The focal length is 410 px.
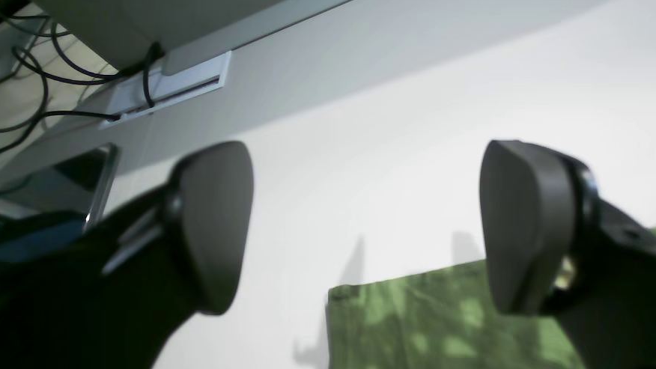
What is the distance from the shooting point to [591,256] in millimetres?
70

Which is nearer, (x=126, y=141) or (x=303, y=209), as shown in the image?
(x=303, y=209)

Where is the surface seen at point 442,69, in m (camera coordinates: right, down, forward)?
(0.112, -0.113, 0.392)

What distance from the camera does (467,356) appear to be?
259mm

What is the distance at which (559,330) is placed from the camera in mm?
238

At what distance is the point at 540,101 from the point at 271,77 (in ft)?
1.07

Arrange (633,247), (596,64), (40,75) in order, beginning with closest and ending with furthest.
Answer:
(633,247) → (596,64) → (40,75)

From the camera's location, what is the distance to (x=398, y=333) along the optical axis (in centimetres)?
29.0

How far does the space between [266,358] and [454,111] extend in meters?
0.27

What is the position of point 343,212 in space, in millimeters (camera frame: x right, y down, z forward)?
(15, 26, 370)

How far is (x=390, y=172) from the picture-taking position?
0.37 metres

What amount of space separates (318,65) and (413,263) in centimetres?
28.2

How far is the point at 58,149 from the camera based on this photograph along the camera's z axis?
681 mm

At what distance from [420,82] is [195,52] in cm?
38.7

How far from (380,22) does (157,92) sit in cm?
35.6

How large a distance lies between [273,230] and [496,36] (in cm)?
28.4

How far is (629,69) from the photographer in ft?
0.97

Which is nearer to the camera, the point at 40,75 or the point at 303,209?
the point at 303,209

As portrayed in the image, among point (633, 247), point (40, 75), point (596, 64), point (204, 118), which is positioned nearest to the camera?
point (633, 247)

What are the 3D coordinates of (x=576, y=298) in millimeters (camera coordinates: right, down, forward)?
(49, 23, 75)

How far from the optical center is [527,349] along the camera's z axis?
242mm

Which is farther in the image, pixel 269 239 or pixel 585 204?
pixel 269 239

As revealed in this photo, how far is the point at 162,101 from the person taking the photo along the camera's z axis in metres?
0.62
